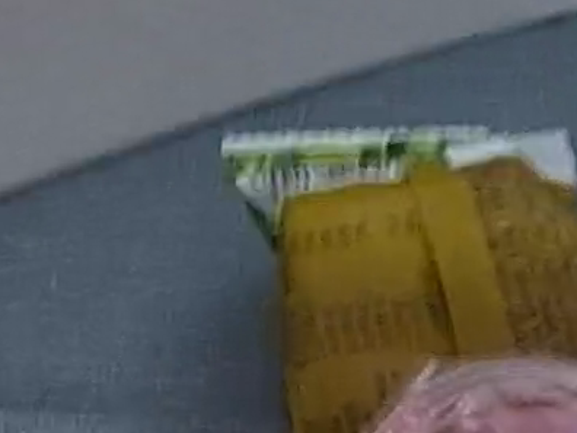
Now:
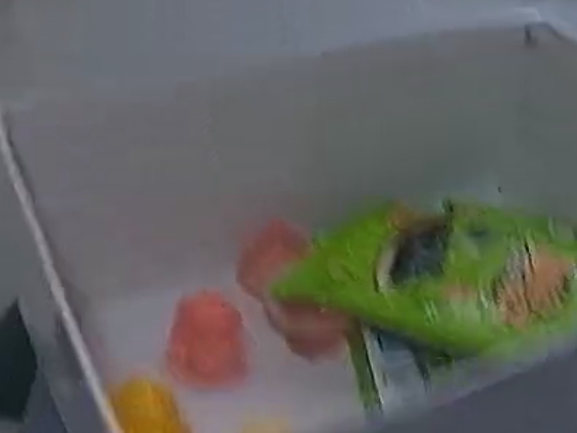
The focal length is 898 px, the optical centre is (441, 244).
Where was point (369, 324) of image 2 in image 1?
out of view
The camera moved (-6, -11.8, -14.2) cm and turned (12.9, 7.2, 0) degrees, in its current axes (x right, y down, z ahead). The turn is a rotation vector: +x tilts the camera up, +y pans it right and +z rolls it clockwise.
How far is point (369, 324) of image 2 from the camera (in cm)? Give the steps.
Same point in image 1: out of view, so can't triangulate
Depth ≈ 40.0 cm
